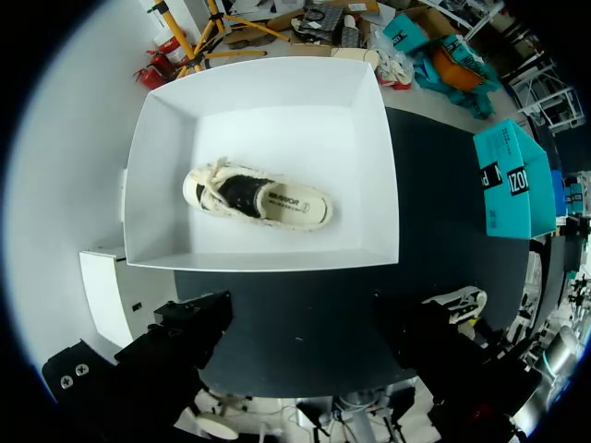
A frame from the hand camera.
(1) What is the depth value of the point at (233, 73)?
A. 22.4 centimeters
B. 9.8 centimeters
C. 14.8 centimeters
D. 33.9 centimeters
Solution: A. 22.4 centimeters
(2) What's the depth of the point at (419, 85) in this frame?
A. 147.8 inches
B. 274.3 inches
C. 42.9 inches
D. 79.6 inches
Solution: C. 42.9 inches
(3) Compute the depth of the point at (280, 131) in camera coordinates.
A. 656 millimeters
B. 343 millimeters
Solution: B. 343 millimeters
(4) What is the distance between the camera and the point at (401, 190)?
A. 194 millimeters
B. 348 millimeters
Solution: B. 348 millimeters
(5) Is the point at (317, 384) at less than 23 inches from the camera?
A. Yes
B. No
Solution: A. Yes
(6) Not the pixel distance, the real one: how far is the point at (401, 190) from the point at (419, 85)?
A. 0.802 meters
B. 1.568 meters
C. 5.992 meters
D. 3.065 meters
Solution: B. 1.568 meters
